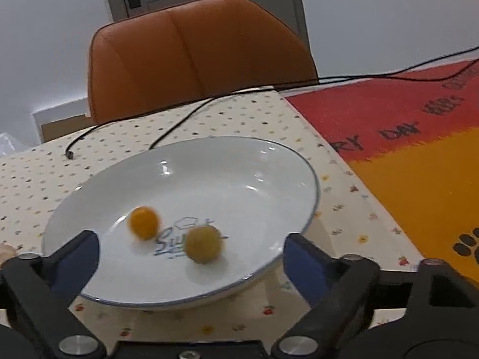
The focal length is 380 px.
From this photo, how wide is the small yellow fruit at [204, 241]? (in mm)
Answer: My estimate is 26 millimetres.
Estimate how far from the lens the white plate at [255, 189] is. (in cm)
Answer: Close to 30.3 centimetres.
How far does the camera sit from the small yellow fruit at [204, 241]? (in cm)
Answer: Estimated at 24.3 centimetres.
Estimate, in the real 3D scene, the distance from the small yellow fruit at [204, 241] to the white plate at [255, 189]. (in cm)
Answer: That's roughly 7.9 centimetres.
